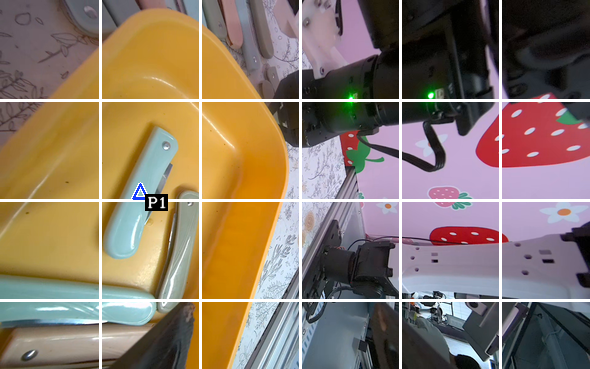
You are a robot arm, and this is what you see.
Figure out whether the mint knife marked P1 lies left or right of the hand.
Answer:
left
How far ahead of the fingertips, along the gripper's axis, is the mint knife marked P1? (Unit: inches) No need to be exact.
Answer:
3
